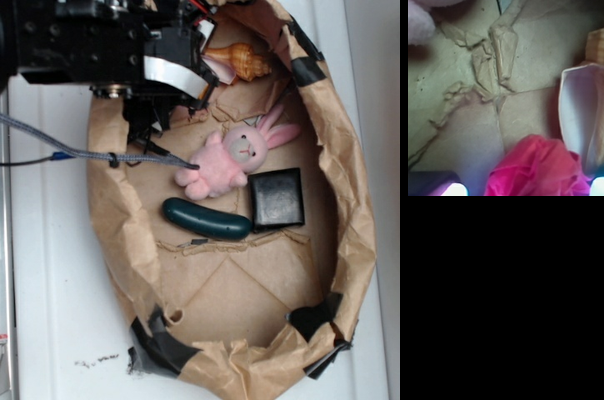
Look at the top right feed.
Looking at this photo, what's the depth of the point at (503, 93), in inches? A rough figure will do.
The point at (503, 93) sits about 3 in away.
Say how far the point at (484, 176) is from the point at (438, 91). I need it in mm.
The distance is about 39 mm.
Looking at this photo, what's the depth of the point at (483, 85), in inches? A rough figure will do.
Its depth is about 3 in.
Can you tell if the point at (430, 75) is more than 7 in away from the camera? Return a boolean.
False
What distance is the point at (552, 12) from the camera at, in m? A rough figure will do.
Looks like 0.09 m.
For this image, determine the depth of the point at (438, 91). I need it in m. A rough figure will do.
Estimated at 0.08 m.
